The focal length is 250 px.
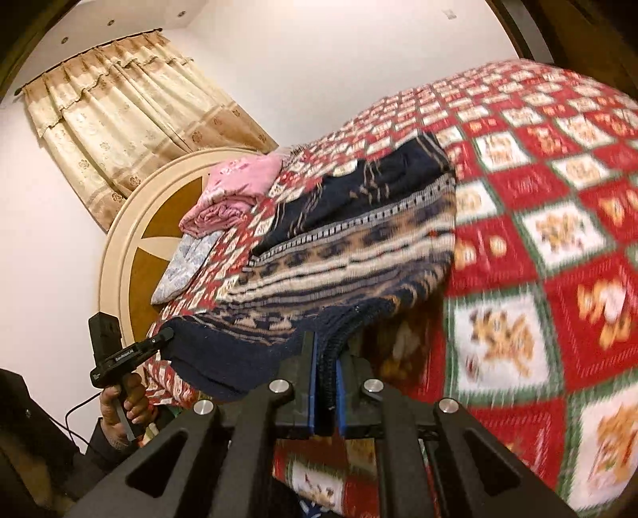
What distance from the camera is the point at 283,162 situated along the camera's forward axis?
1.439 meters

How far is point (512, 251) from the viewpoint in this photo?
0.177 m

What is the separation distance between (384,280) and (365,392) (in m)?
0.202

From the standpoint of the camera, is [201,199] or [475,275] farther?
[201,199]

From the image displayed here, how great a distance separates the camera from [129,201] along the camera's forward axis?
0.970m

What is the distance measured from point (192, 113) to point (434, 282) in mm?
1968

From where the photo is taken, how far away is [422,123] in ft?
1.756

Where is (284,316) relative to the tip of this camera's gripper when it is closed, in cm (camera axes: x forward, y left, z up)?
(21.3, 5.3, -2.3)

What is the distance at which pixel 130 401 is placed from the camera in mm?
266

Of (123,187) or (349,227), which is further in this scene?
(123,187)

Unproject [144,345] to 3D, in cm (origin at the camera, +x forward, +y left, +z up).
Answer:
(31.0, 28.5, -11.5)

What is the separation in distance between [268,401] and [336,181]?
0.560m

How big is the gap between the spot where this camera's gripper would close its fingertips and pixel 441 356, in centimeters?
10.9

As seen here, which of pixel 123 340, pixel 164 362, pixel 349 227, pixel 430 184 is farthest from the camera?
pixel 123 340

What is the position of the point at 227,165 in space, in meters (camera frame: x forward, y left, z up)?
(1.303, 0.567, 0.662)

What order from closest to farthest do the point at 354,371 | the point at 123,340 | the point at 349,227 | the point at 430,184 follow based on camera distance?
1. the point at 354,371
2. the point at 430,184
3. the point at 349,227
4. the point at 123,340

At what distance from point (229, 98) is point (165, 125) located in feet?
2.322

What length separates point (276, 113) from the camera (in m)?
1.832

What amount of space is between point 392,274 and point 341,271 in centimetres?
8.7

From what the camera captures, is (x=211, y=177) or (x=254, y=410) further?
(x=211, y=177)

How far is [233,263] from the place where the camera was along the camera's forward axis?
2.278 feet

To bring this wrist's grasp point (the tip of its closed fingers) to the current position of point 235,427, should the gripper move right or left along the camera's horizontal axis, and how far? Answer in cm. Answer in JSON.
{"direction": "left", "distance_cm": 2.6}

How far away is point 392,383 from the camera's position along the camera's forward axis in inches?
7.28

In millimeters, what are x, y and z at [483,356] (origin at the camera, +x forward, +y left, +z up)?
(146, -121, -61)

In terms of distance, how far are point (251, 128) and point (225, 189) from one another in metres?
1.090

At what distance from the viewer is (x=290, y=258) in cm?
44.9

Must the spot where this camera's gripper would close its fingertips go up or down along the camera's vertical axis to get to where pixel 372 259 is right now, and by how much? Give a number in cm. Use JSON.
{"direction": "up", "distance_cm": 5.5}
